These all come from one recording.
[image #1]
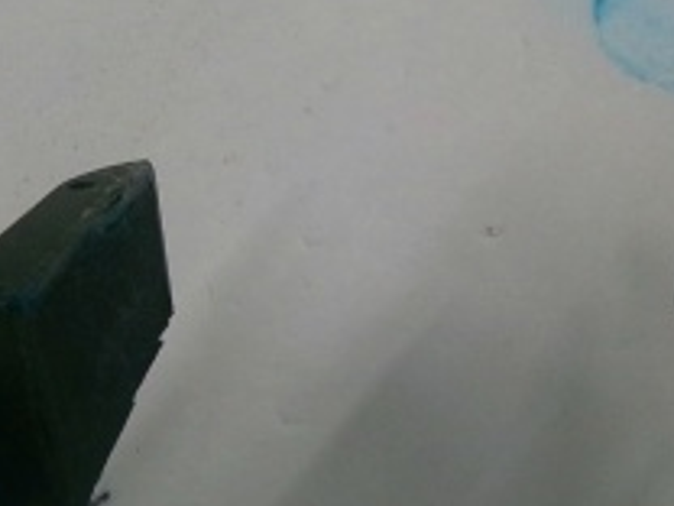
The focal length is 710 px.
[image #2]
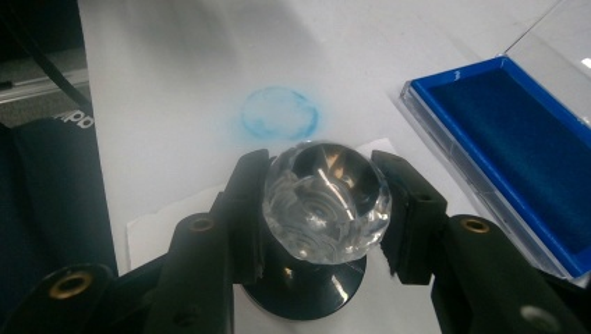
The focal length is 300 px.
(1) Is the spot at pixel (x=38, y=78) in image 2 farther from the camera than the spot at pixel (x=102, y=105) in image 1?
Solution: Yes.
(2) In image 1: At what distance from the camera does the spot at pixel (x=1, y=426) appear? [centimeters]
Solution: 7.4 cm.
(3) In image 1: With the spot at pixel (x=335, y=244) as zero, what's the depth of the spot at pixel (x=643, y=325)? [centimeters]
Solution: -2.5 cm.
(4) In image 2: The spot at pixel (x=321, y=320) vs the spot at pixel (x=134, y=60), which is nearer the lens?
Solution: The spot at pixel (x=321, y=320).
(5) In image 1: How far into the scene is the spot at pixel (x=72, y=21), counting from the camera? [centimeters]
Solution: 19.9 cm.
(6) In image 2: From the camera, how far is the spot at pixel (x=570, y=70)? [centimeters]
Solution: 24.0 cm.
